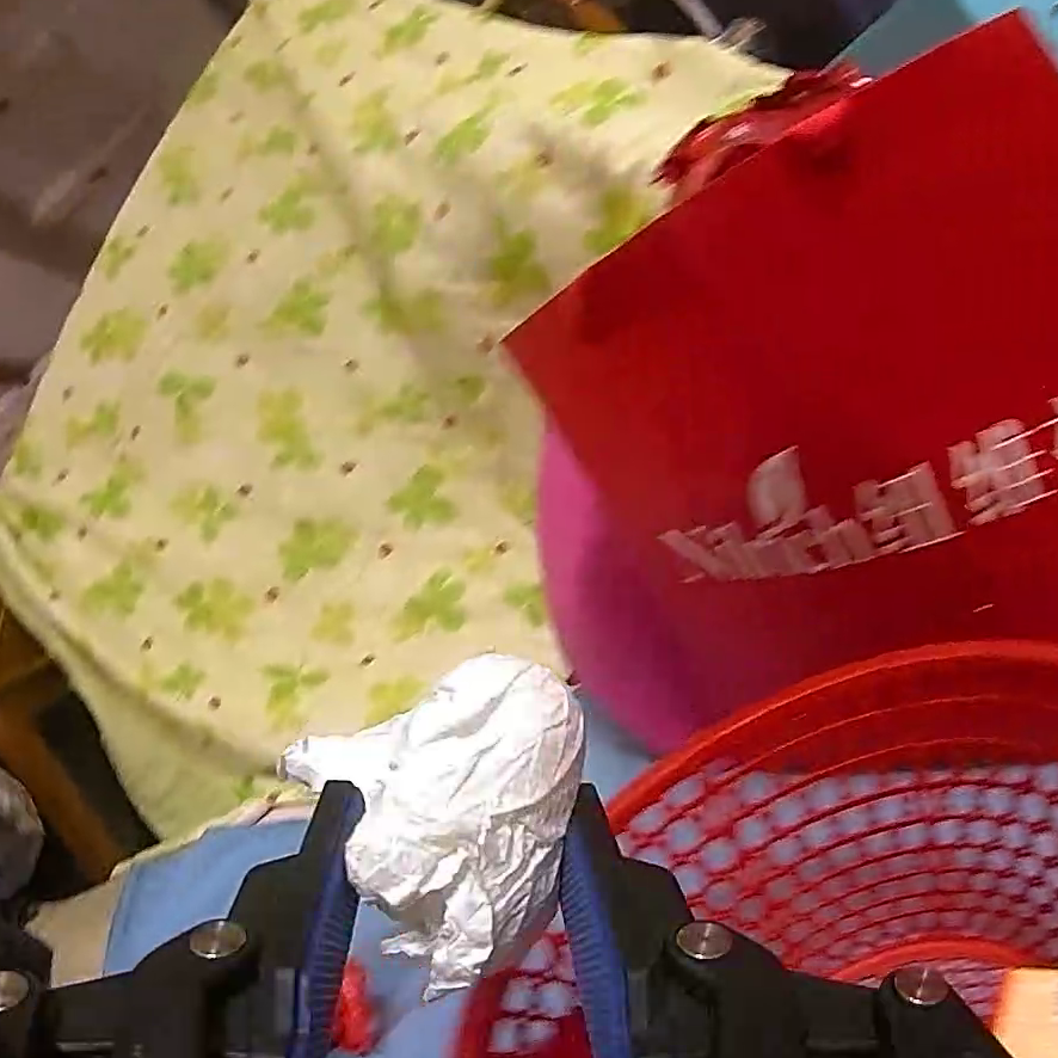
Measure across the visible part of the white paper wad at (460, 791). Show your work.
True size ≈ 4.1 cm
Edge pixels: (414, 707), (534, 923)
Apparent size = sqrt((534 - 414)^2 + (923 - 707)^2) = 247 px
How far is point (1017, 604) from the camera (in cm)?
24.2
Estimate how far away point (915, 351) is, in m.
0.22
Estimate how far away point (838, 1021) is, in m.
0.06
